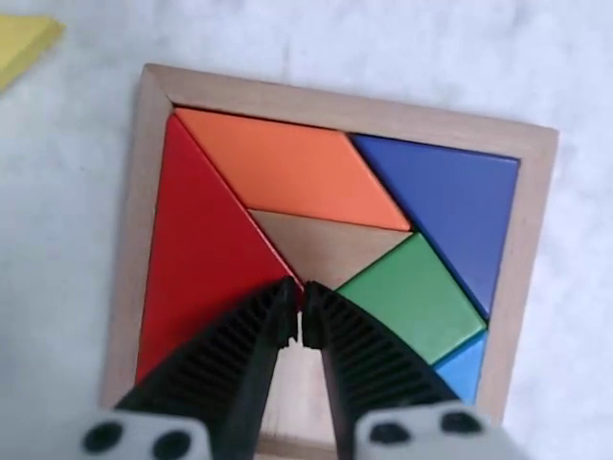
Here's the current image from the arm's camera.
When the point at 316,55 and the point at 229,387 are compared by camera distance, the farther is the point at 316,55.
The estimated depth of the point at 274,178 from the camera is 12.4 cm.
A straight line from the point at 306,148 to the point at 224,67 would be 3.5 cm long.
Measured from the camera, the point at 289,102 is 12.2 cm away.
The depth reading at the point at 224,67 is 12.9 cm.
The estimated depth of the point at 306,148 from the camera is 12.3 cm.
